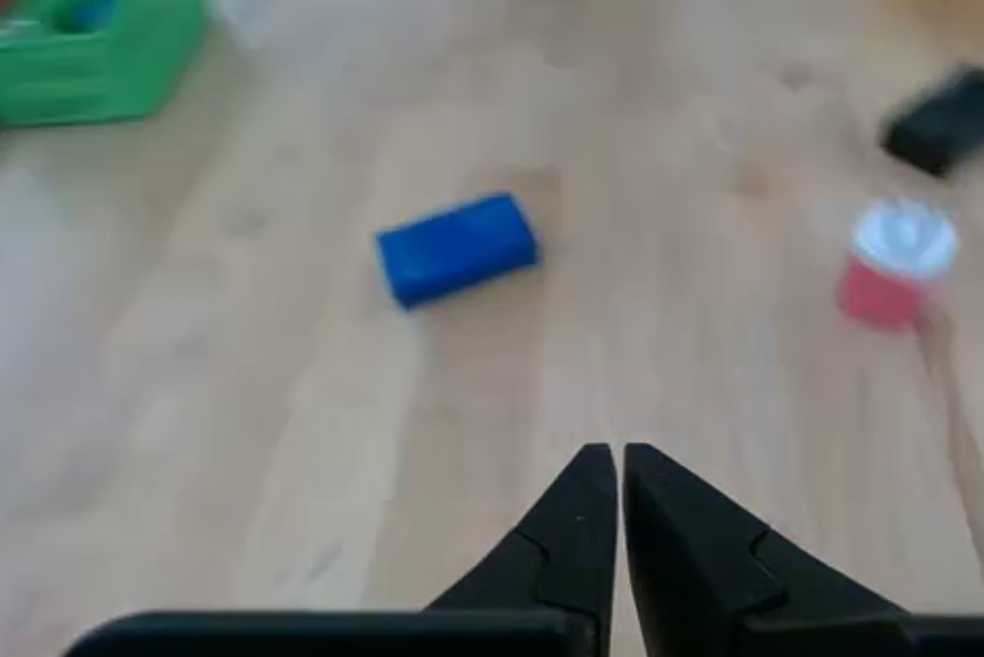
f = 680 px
- The blue block — depth in millimeters? Answer in JSON.
- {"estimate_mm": 276}
- Let me know the length of the blue block. In millimeters, please. Answer in JSON.
- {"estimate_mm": 60}
